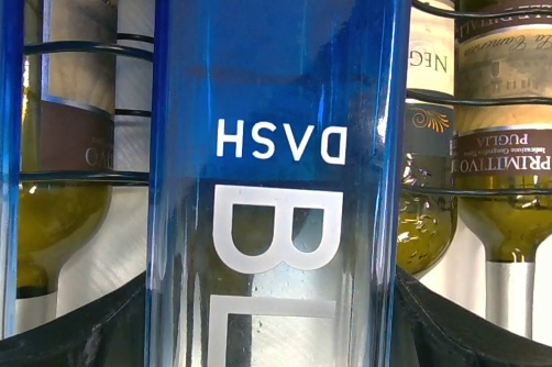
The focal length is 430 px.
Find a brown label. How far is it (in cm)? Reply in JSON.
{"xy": [510, 152], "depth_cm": 24.5}
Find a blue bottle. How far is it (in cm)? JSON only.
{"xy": [280, 39], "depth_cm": 9.7}
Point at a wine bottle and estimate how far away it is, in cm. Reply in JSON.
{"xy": [428, 217], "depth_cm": 22.0}
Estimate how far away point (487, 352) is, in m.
0.069
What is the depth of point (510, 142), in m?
0.245
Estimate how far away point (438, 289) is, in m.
0.315
